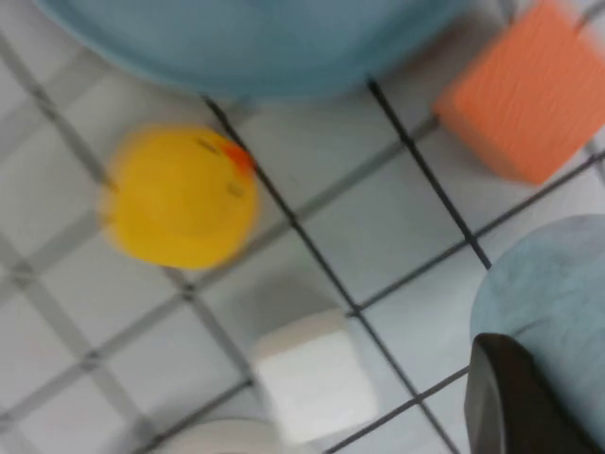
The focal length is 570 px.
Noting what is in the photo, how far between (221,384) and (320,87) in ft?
0.43

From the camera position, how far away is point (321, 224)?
0.23 meters

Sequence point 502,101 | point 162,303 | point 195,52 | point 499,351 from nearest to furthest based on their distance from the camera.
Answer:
point 499,351, point 502,101, point 195,52, point 162,303

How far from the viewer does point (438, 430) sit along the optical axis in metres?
0.24

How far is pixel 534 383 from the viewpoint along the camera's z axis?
9.3 cm

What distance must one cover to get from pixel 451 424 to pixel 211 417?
0.331 feet

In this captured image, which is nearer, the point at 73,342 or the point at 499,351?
the point at 499,351

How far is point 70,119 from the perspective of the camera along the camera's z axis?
0.780ft

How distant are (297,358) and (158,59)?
126 millimetres

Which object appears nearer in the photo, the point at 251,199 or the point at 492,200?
the point at 251,199

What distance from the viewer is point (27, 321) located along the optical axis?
0.25m

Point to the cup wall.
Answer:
(552,303)

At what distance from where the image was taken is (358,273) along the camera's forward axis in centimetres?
23.6

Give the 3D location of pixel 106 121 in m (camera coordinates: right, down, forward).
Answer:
(-0.081, -0.045, 0.237)

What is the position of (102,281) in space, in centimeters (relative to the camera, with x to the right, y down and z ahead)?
(-8.6, 2.1, 24.6)

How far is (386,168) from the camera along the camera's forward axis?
0.23 m

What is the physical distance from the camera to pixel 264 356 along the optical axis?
0.22 metres

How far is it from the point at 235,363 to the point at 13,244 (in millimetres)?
108
